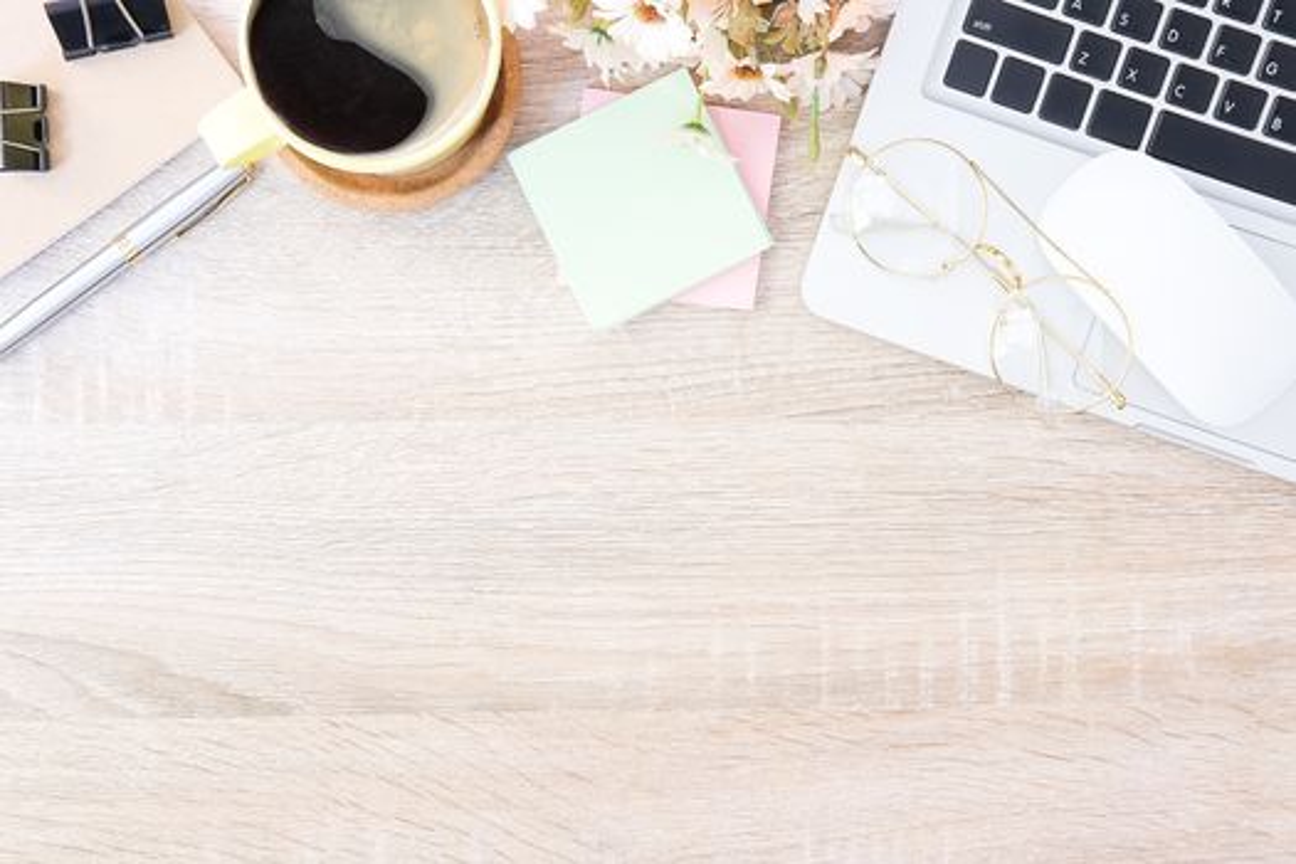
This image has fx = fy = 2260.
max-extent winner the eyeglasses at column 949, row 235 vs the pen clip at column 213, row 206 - The eyeglasses
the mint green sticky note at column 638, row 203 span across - 8.7 cm
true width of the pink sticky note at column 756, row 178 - 7.8 cm
